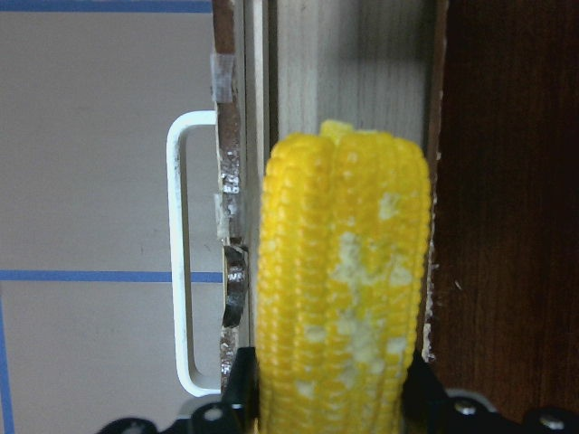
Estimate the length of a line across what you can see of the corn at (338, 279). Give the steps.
Real span ≈ 5.1 cm
Edge pixels: (257, 275), (420, 284)
Span in the image = √((420 - 257)² + (284 - 275)²) = 163 px
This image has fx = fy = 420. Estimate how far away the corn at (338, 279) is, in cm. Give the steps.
Depth = focal length × real span / span in the image = 420 × 5.1 / 163 = 13.1 cm
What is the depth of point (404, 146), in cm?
12.7
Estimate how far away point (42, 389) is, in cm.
41.3
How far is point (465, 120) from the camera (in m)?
0.17
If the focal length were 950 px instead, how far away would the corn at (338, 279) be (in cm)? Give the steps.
Depth = focal length × real span / span in the image = 950 × 5.1 / 163 = 29.7 cm
